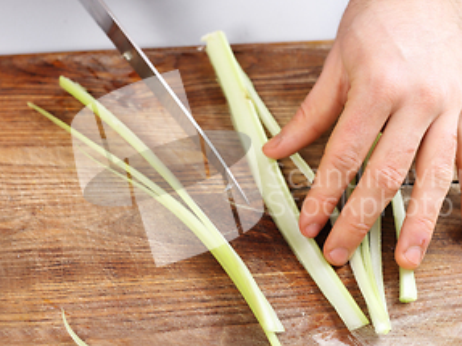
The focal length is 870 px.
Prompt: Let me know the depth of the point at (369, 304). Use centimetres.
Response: That's 43.0 centimeters.

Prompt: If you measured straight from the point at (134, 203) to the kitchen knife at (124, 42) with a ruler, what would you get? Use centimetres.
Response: Looks like 10.0 centimeters.

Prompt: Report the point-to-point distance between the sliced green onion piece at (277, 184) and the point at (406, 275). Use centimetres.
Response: Somewhere around 9.0 centimeters.

